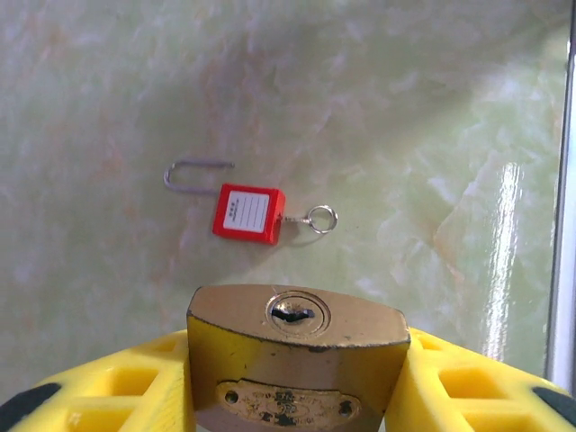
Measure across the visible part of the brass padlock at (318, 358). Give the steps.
Real span ≈ 4.5 cm
Edge pixels: (190, 358), (404, 358)
Span in the image = 404 − 190 = 214 px
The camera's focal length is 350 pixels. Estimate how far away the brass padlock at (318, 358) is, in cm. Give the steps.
Depth = focal length × real span / span in the image = 350 × 4.5 / 214 = 7.4 cm
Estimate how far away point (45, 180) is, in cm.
31.9
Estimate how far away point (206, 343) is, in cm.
7.4
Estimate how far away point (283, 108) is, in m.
0.288
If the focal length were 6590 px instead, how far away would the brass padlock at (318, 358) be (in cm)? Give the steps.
Depth = focal length × real span / span in the image = 6590 × 4.5 / 214 = 138.6 cm
